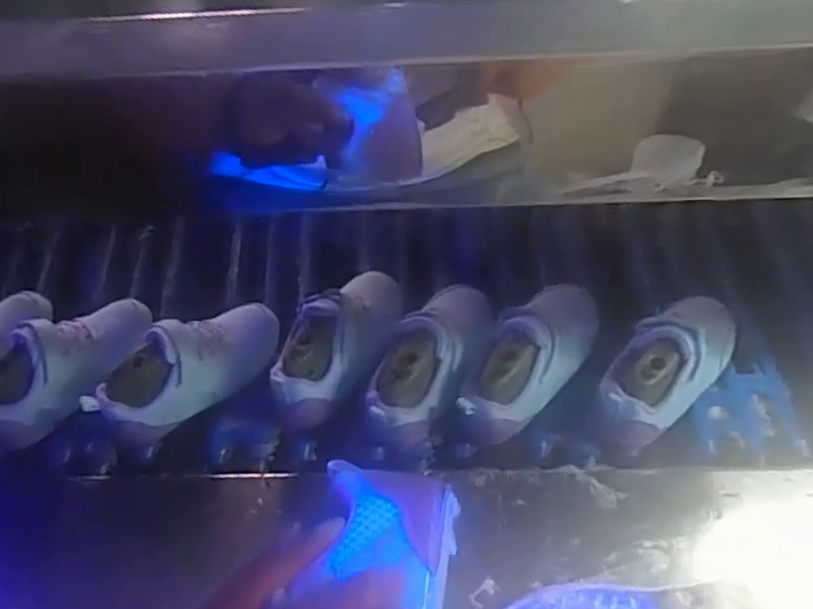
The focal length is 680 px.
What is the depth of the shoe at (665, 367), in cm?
57.3
